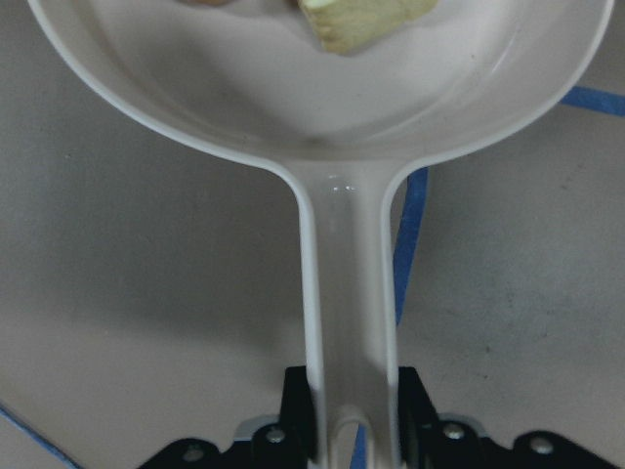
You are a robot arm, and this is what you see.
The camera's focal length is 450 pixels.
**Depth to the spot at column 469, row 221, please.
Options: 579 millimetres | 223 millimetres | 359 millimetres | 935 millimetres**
223 millimetres

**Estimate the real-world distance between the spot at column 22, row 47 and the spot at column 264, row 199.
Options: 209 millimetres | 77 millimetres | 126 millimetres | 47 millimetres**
126 millimetres

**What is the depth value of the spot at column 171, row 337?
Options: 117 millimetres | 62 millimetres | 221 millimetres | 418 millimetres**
221 millimetres

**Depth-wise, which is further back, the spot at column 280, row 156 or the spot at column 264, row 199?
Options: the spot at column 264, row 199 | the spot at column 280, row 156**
the spot at column 264, row 199

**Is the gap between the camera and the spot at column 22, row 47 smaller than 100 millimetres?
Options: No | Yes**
No

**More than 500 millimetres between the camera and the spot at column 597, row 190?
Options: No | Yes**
No

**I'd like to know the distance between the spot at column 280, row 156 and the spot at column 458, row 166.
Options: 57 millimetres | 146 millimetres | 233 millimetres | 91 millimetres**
91 millimetres

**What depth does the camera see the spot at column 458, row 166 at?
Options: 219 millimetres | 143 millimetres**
219 millimetres

